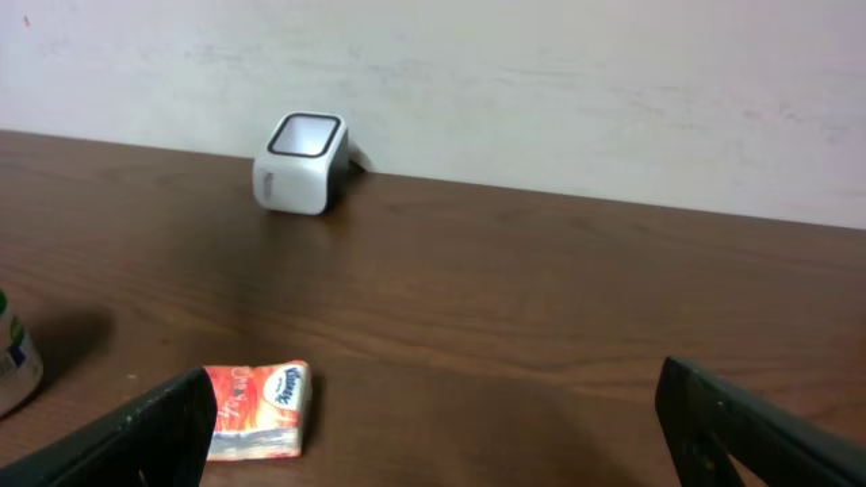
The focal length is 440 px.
Input: Please find the distance between the scanner and the gripper's fingertips.
Output: My estimate: 449 millimetres.
